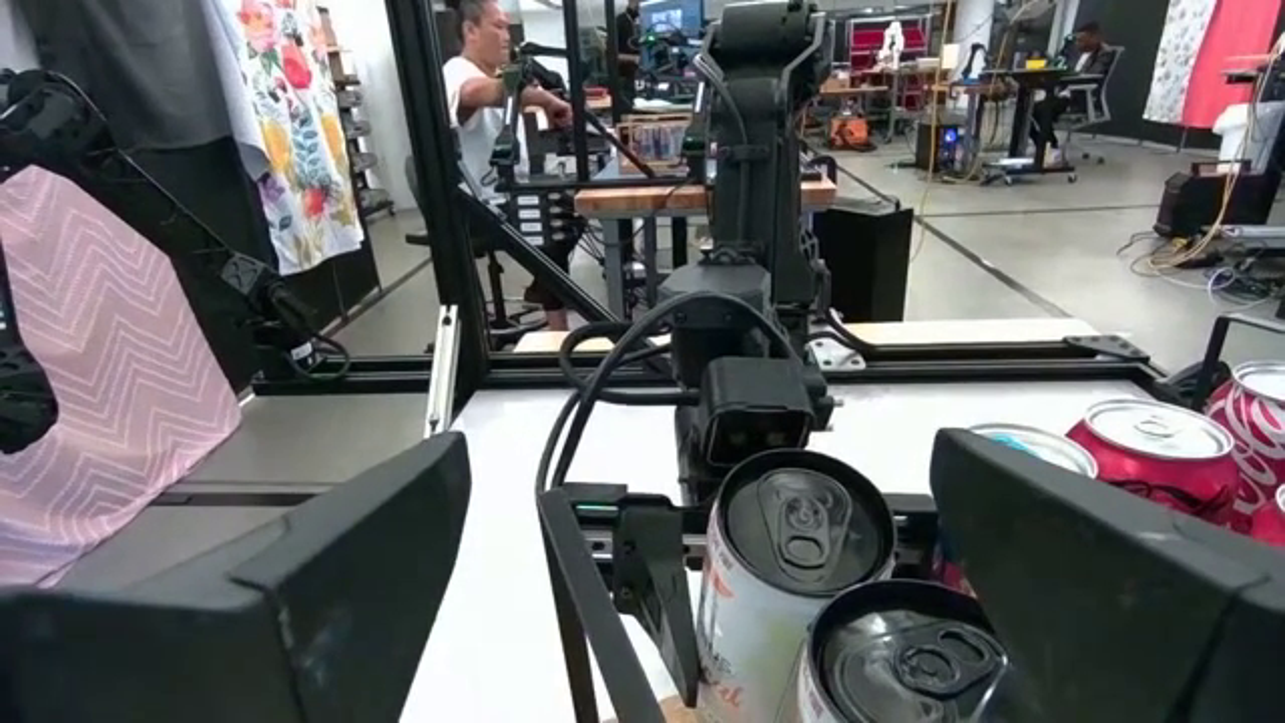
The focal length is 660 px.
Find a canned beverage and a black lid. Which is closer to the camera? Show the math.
Canned beverage: at (904, 659), depth ~ 15.3 cm
Black lid: at (806, 515), depth ~ 21.0 cm
Depths: 15.3 < 21.0
Closer: canned beverage
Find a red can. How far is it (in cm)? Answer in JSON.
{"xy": [1157, 444], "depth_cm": 28.1}
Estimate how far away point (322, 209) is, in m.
3.769
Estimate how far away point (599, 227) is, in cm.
236.3
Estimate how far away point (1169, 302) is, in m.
3.082
